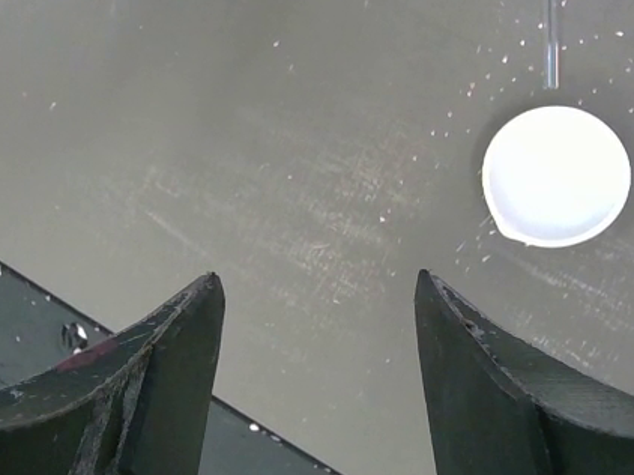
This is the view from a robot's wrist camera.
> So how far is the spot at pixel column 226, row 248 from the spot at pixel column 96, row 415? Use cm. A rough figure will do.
26 centimetres
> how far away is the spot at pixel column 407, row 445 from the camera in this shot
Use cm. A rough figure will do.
32 centimetres
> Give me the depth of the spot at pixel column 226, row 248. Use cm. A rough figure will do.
33 centimetres
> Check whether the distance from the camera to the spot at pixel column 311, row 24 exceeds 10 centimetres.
Yes
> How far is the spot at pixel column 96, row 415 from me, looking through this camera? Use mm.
70 millimetres
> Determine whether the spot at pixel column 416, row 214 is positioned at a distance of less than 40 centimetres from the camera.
Yes
